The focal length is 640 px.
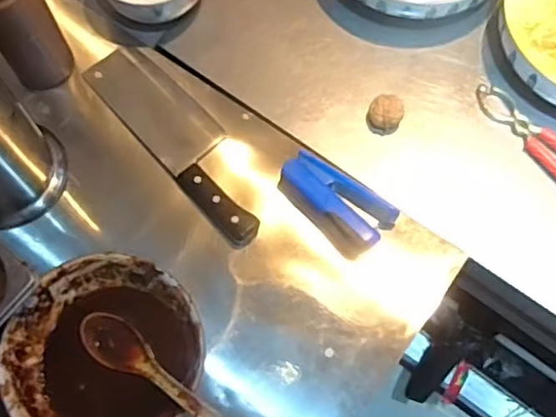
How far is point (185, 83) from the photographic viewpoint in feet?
2.329

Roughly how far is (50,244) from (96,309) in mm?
133

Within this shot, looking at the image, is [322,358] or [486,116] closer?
[322,358]

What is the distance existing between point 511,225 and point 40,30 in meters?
0.536

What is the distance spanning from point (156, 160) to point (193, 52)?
0.149 metres

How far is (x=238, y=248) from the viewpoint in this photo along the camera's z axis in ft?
2.109

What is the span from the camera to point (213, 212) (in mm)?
647

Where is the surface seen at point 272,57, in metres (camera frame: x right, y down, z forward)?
(-0.006, -0.175, 0.743)

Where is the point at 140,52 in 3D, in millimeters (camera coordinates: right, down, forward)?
(-156, -177, 724)

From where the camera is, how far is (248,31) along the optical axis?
756 mm

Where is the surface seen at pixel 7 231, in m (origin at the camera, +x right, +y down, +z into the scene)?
(-0.283, 0.024, 0.660)

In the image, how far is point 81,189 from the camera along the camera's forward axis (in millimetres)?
705

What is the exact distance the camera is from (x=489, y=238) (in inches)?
27.41

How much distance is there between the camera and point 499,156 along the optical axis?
0.695m

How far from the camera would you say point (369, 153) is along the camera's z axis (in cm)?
71.0

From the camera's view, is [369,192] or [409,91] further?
[409,91]

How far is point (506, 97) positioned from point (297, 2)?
10.56 inches

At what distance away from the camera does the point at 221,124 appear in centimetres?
69.0

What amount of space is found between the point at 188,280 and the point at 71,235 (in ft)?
0.523

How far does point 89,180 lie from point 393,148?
0.339 meters

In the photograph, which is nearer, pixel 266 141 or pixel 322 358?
pixel 322 358
